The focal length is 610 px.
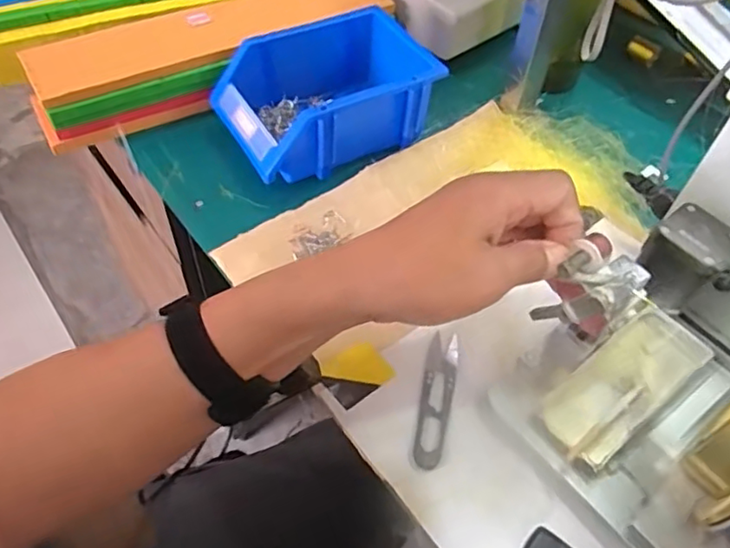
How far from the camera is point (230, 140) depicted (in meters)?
0.599

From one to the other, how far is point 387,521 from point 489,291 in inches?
15.79

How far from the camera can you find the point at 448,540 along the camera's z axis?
0.371m

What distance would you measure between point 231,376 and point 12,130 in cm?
183.8

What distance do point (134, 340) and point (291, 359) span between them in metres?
0.084

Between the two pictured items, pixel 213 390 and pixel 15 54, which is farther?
pixel 15 54

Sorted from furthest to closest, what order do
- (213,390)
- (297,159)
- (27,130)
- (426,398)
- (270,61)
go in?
(27,130) → (270,61) → (297,159) → (426,398) → (213,390)

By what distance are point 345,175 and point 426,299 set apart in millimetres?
277

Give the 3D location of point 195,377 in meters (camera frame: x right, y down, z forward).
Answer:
(-0.089, 0.054, 0.321)

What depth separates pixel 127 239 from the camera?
4.861 feet

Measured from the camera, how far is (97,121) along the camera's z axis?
56.4cm

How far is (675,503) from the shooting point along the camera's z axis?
1.160 ft

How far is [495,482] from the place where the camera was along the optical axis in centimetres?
39.3

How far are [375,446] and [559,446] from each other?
0.379 feet

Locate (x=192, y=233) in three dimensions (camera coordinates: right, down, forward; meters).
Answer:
(-0.151, -0.035, 0.534)

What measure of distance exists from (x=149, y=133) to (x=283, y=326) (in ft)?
1.210

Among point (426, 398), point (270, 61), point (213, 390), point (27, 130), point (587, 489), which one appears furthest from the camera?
point (27, 130)

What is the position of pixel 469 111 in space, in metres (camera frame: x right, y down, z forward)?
(0.105, -0.163, 0.614)

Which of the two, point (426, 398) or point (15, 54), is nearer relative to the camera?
point (426, 398)

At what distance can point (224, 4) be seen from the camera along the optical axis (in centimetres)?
64.3

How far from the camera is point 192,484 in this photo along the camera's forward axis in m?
0.575

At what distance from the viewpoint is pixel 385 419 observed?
1.361 ft

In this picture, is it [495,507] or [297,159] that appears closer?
[495,507]
